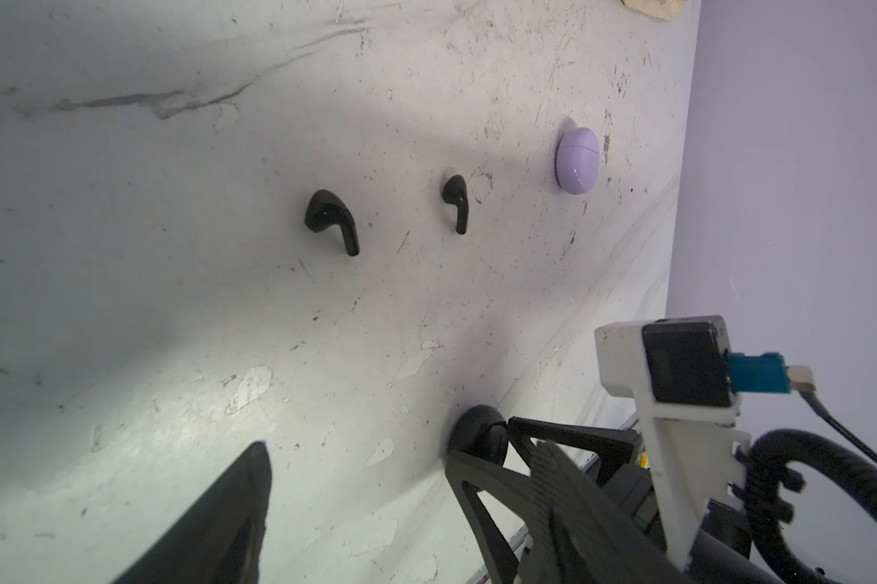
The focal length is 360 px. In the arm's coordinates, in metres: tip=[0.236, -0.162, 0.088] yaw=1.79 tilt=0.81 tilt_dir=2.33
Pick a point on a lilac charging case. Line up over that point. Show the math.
Lilac charging case: at (578, 164)
Going straight down, the gripper lands at: (281, 379)
Gap right in the image ~ 0.232 m
Gap up in the image ~ 0.104 m
Image right, in the arm's axes = (cos(yaw), sin(yaw)) = (cos(1.79), sin(1.79)) = (-0.217, 0.976)
Image up, in the arm's axes = (-sin(yaw), cos(yaw)) = (-0.976, -0.217)
Move = gap right * image right + gap up * image up = 0.232 * (-0.217, 0.976) + 0.104 * (-0.976, -0.217) = (-0.152, 0.204) m
New position = tip + move = (0.236, -0.162) + (-0.152, 0.204) = (0.084, 0.042) m
Length of the move = sqrt((-0.152)**2 + 0.204**2) = 0.254 m
Lined up before the move (within 0.02 m)? 0.254 >= 0.02, so no
